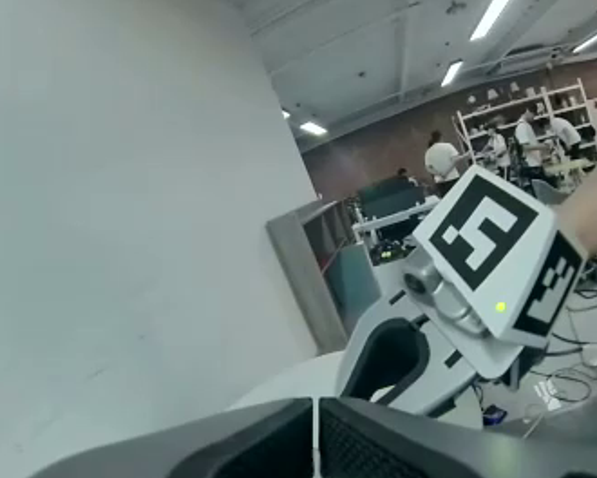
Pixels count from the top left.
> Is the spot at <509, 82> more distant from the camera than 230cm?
yes
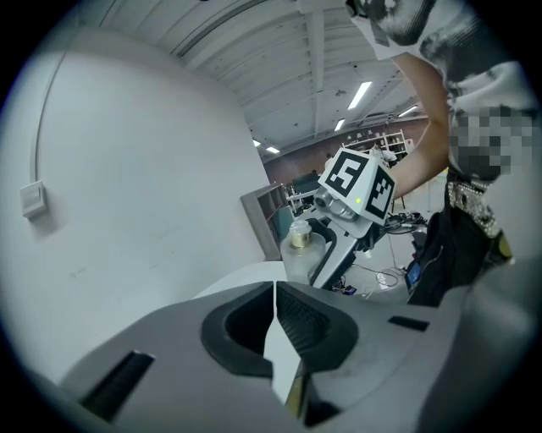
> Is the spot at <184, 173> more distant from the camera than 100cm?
no
